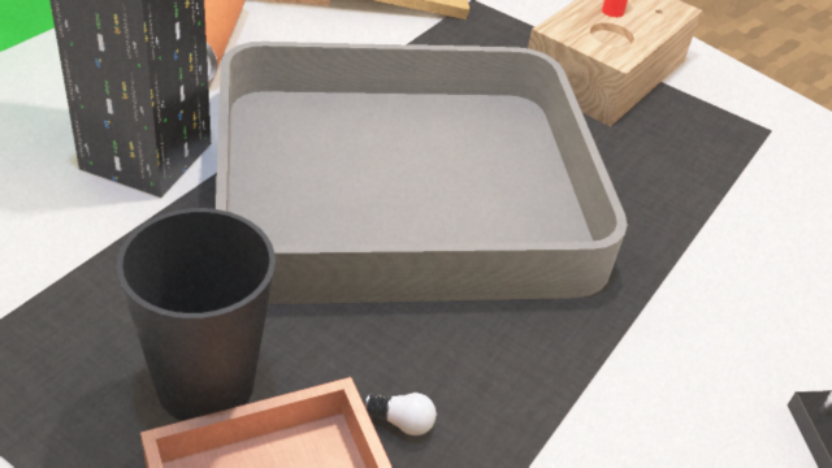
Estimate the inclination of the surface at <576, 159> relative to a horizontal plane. 90 deg
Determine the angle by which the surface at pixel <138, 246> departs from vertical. 7 deg
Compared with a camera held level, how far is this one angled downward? 43 deg
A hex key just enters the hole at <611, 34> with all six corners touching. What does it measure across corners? 3.9 centimeters
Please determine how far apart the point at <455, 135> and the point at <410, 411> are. 29.4 centimeters
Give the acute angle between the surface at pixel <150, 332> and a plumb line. 7 deg
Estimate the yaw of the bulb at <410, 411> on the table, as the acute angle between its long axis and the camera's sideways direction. 11 deg
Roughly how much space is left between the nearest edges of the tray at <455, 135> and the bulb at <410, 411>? 8.5 centimeters
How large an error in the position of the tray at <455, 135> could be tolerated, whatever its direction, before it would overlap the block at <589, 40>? 1.6 centimeters
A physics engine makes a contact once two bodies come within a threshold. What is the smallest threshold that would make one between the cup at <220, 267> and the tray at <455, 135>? 3.8 centimeters
